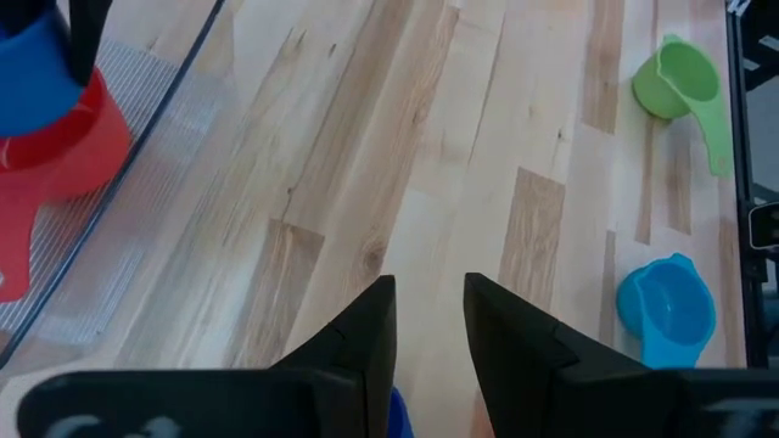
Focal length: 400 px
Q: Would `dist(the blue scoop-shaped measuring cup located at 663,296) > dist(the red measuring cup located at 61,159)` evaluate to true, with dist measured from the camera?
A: yes
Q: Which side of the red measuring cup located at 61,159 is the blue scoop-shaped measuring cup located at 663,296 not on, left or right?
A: left
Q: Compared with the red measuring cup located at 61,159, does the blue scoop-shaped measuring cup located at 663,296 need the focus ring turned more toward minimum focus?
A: no
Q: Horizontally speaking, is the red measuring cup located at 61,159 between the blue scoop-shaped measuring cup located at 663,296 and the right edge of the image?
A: no
